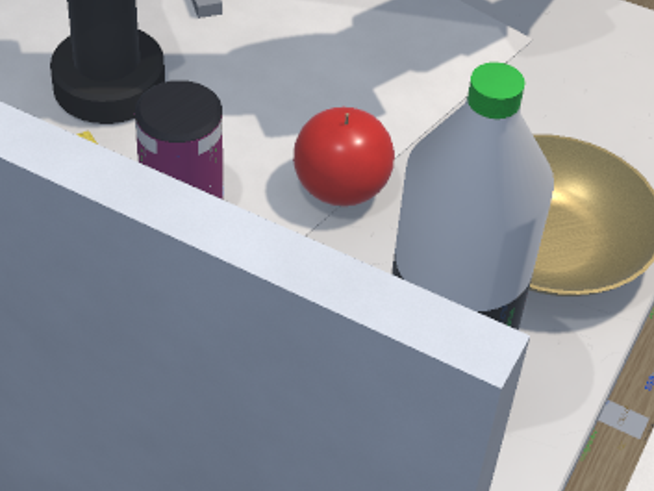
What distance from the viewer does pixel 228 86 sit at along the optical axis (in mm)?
1216

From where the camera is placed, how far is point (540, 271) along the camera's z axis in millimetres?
1096

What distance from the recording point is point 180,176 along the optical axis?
1.035m

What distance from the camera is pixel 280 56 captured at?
4.081 feet

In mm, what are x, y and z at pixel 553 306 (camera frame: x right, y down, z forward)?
(171, 46, 1079)

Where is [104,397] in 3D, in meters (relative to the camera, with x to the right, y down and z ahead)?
(-0.080, 0.055, 0.495)

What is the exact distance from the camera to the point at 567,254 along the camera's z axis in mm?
1108

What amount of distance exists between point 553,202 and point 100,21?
39.6 centimetres

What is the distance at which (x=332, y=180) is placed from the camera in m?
1.083

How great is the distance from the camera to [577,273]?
1096 mm

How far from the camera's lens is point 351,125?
1087mm

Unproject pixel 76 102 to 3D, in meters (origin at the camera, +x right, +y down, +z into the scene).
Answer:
(-0.213, -0.121, 1.160)

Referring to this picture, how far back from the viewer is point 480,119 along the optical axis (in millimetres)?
790
